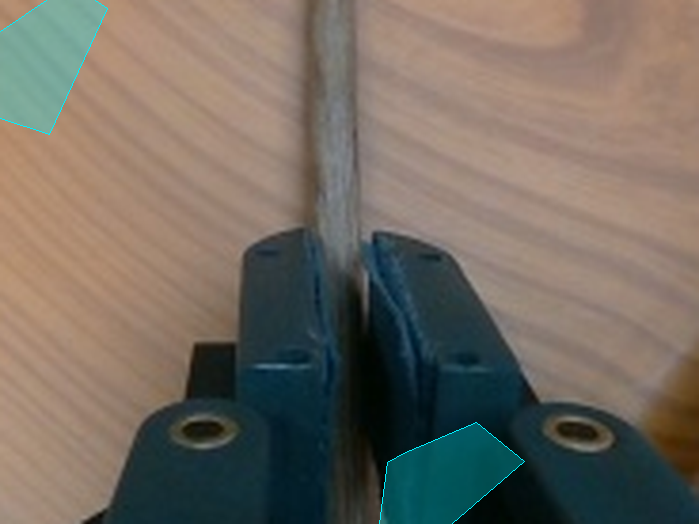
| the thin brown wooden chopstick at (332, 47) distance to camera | 123 mm |
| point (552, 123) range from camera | 127 mm |
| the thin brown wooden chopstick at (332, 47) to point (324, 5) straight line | 7 mm |
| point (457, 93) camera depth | 126 mm |
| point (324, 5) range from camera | 125 mm |
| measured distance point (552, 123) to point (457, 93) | 15 mm |
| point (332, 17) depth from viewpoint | 125 mm |
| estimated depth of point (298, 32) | 125 mm |
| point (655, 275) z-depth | 124 mm |
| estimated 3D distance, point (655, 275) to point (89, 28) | 91 mm |
